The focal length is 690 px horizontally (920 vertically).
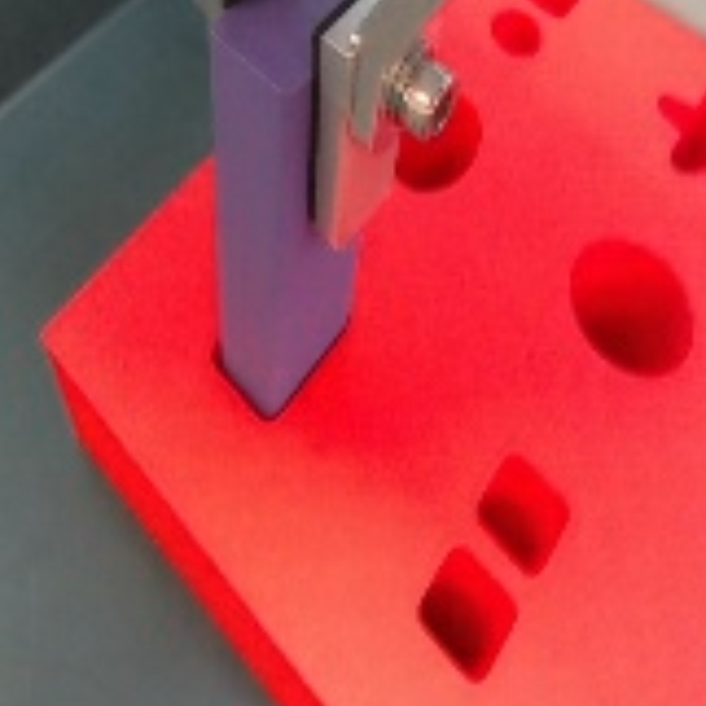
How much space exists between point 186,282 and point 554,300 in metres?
0.104

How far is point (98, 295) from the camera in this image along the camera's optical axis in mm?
182

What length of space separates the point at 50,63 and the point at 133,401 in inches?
6.37

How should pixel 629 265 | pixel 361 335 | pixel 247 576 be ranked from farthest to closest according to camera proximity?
1. pixel 629 265
2. pixel 361 335
3. pixel 247 576

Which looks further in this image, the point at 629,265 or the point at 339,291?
the point at 629,265

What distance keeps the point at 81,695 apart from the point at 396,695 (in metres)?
0.093

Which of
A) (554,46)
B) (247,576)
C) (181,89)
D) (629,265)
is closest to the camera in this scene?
(247,576)

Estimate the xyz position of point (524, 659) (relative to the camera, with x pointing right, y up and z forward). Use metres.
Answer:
(0.038, -0.052, 0.163)

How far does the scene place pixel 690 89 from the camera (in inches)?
9.62

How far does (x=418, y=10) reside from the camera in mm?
104

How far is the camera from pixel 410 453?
17.8 centimetres

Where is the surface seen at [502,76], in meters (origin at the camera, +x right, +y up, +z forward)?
(0.050, 0.070, 0.235)

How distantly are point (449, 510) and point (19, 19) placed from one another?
0.723ft

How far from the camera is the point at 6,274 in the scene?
234mm

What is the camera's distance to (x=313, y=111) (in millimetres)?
125

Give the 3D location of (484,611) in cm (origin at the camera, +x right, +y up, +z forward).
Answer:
(3.2, -4.8, 17.8)

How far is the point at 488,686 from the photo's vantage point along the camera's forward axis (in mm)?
159

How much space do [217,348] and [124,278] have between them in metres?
0.031

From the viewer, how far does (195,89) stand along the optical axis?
0.280 metres

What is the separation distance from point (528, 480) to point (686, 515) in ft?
0.125

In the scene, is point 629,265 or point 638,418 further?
point 629,265

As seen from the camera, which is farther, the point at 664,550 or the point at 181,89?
the point at 181,89

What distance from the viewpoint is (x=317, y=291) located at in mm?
165
